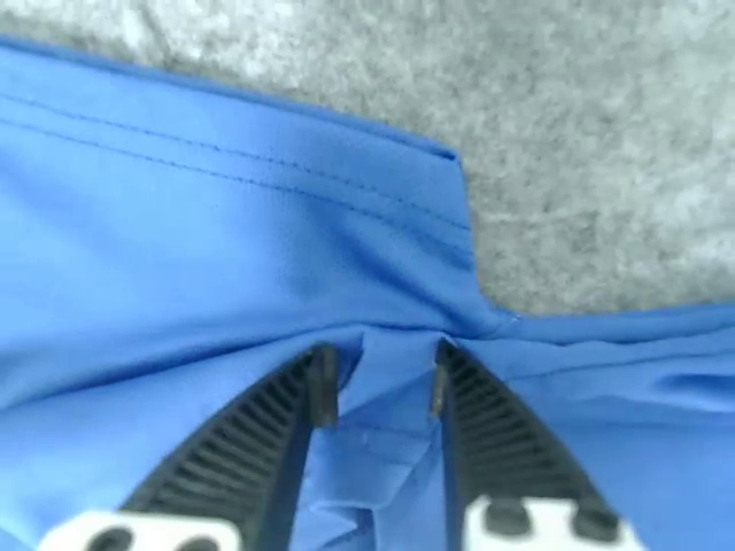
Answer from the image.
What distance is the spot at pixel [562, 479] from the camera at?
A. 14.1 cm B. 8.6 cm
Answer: B
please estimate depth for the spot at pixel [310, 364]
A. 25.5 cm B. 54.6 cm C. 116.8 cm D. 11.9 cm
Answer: D
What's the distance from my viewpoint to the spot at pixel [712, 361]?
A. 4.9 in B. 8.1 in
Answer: A
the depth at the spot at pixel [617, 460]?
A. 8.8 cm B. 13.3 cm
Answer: B
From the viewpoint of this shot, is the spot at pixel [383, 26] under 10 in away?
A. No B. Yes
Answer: B
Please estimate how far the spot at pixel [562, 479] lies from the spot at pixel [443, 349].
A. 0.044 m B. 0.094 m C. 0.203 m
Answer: A
